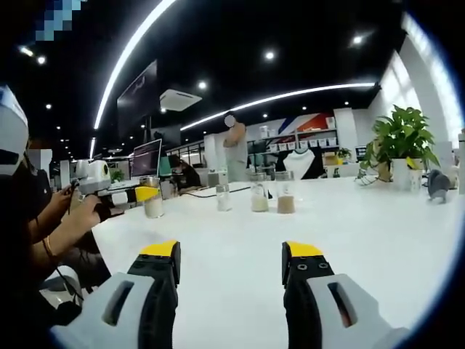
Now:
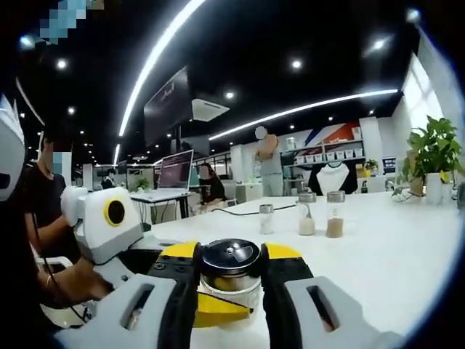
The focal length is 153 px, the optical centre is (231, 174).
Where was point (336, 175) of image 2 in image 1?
[302, 161]
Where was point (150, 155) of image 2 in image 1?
[125, 148]
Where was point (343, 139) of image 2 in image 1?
[316, 129]
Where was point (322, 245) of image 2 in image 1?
[274, 220]
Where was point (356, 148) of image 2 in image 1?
[329, 137]
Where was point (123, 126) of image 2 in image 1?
[98, 120]
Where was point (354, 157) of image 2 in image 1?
[328, 145]
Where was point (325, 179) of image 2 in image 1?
[291, 164]
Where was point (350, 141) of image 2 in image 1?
[324, 130]
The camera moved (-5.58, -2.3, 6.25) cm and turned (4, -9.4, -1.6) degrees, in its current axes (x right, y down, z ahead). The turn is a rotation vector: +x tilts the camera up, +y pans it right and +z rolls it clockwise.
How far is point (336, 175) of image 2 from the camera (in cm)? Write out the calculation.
In image 1: (302, 161)
Lens distortion: too large to triangulate
Depth ≈ 102.3 cm
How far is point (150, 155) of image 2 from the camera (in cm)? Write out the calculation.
In image 1: (125, 148)
Lens distortion: too large to triangulate
Depth ≈ 545.0 cm
